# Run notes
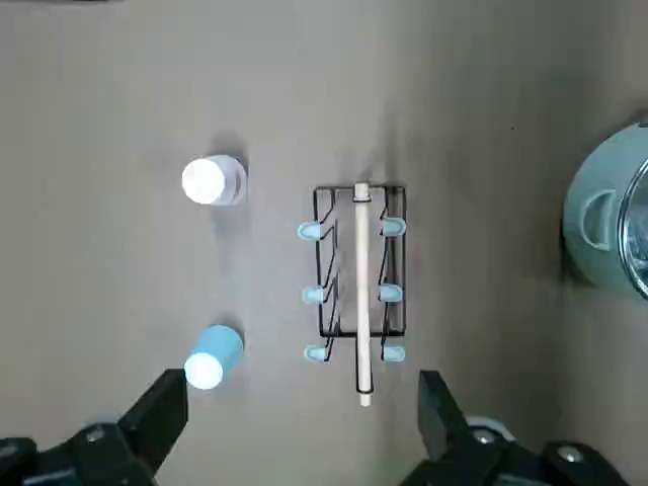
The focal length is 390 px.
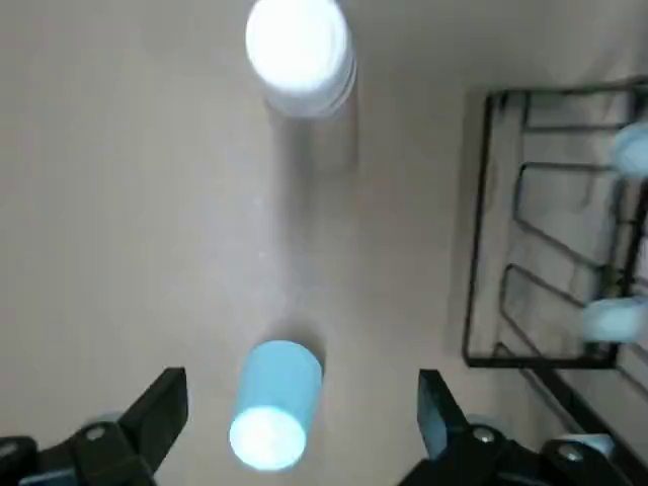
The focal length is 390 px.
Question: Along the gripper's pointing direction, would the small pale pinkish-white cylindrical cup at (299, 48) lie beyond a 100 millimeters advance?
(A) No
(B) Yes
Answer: A

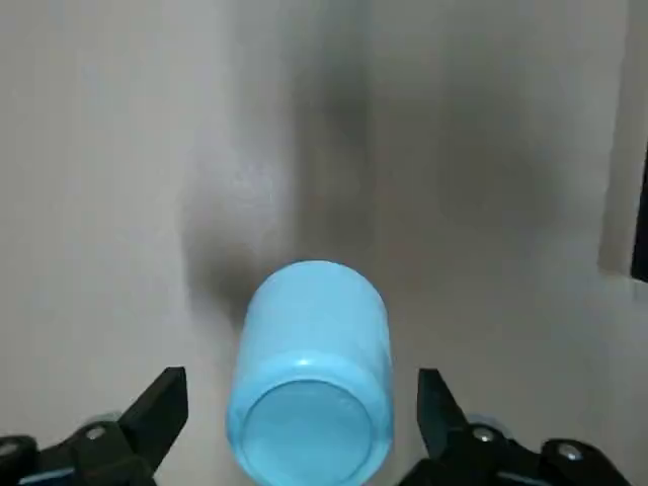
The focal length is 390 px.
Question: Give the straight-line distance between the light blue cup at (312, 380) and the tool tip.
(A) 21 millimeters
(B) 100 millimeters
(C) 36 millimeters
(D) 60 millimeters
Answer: C

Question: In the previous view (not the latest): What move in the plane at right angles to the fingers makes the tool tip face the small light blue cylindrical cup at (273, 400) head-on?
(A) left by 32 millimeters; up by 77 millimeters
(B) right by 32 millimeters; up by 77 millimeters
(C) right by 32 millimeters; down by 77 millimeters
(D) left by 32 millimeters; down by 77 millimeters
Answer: D

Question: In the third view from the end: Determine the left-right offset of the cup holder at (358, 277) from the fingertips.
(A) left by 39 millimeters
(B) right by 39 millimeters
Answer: B

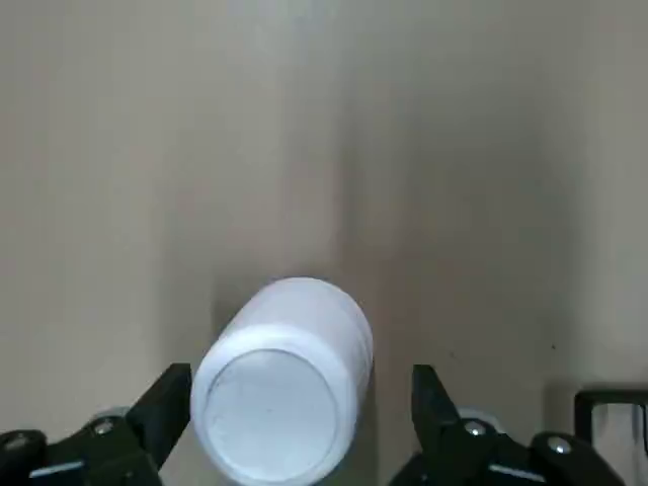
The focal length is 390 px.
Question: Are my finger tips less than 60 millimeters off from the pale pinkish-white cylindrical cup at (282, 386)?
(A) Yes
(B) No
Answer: A

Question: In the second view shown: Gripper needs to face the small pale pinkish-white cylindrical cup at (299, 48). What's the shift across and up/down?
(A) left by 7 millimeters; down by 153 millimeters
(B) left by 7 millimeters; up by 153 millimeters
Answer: B

